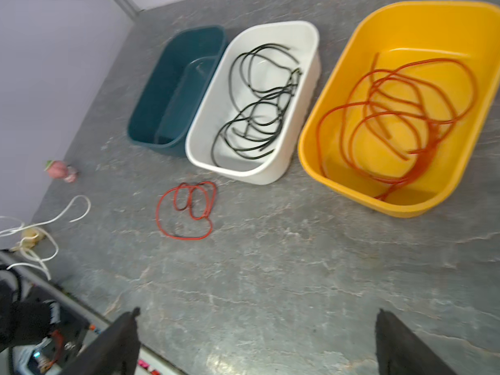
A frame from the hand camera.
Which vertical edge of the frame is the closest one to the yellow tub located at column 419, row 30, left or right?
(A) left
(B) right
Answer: (B)
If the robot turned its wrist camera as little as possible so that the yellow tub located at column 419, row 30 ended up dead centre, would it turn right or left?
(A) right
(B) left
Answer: (A)
